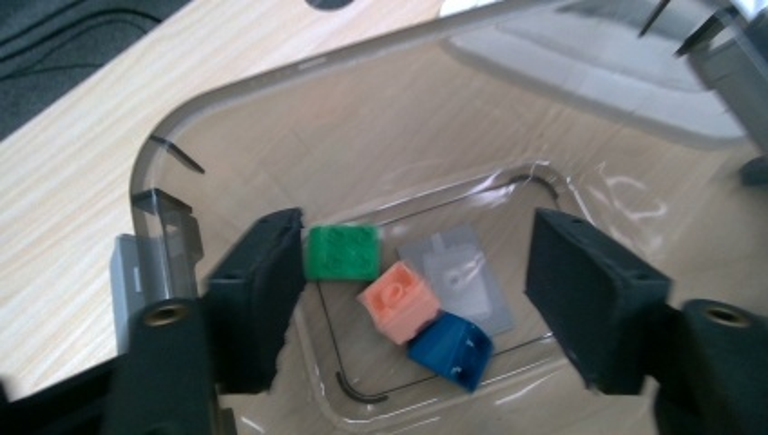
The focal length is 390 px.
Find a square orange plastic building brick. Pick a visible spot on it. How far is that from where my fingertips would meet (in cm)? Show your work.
Where the fingertips would meet: at (417, 243), depth ≈ 11.4 cm
Square orange plastic building brick: at (401, 303), depth ≈ 21.0 cm
Ahead = object depth - fingertip depth = 21.0 - 11.4 = 9.6 cm
Right of the fingertips ≈ 0.0 cm
Down from the fingertips ≈ 3.8 cm
Total distance = sqrt(ahead^2 + right^2 + down^2) = sqrt(9.6^2 + 0.0^2 + 3.8^2) = 10.3 cm
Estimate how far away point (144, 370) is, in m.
0.056
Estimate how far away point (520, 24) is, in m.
0.160
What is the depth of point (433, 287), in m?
0.246
